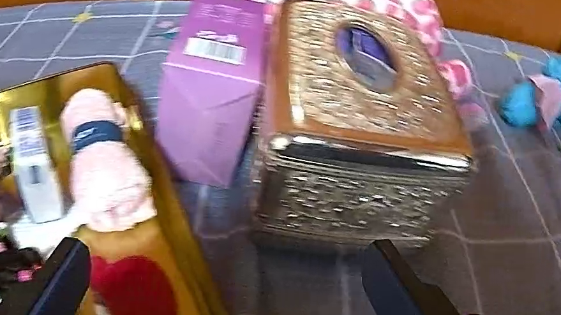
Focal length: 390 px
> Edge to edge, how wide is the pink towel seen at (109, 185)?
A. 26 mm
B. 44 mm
B
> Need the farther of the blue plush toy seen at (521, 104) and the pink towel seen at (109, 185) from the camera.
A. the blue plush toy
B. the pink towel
A
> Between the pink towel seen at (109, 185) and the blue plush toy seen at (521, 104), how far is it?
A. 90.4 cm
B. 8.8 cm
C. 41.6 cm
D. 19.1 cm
C
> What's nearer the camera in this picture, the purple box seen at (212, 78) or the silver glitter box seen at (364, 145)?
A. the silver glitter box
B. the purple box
A
